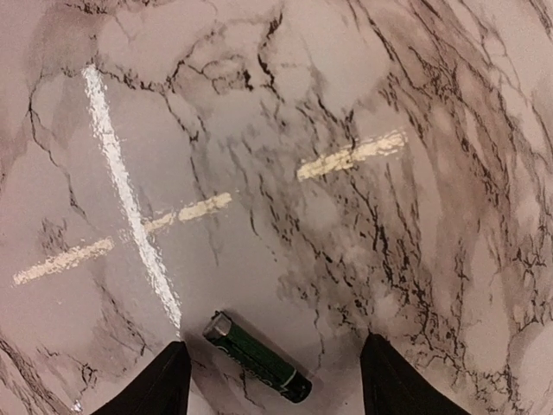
### Depth to the dark battery at 257,356, please. Answer in cm. Digits only.
8.8

### Depth to the point at 35,108, please. Answer in cm. Digits only.
8.5

### Depth to the point at 472,138, please. Answer in cm. Digits only.
8.8

### Depth to the point at 107,194, please. Answer in cm. Digits only.
8.9

### Depth to the point at 383,200, please. Answer in cm. Digits only.
9.0

### Depth to the point at 129,250, please. Answer in cm. Digits only.
9.1

